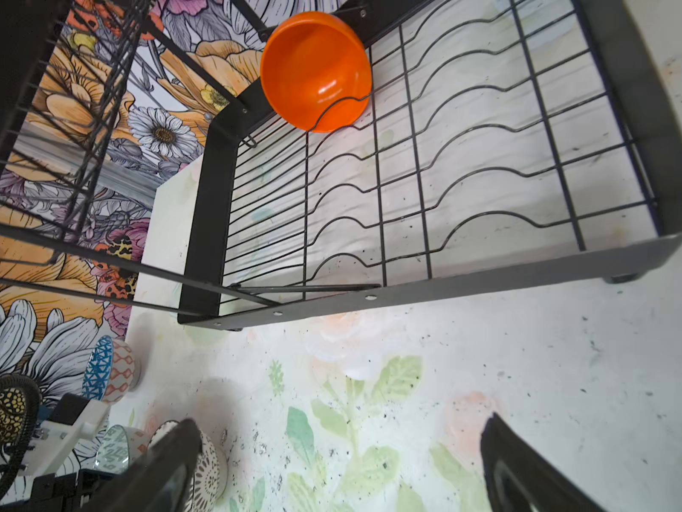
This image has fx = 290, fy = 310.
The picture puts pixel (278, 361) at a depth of 312 mm.
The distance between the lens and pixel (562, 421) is 168 mm.
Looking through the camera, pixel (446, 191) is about 238 mm away.
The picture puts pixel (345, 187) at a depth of 312 mm.
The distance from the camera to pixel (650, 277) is 165 mm.
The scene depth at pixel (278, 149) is 406 mm.
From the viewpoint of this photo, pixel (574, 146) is 198 mm away.
